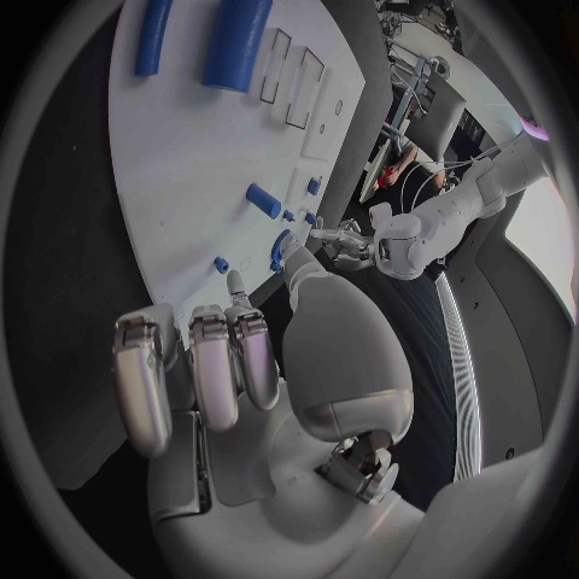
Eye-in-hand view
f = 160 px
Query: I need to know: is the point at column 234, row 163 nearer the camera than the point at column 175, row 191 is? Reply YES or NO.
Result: NO
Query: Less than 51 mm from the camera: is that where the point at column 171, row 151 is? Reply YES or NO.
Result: NO
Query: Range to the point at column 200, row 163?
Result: 102 mm
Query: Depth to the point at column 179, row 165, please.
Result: 88 mm
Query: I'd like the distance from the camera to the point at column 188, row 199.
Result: 109 mm
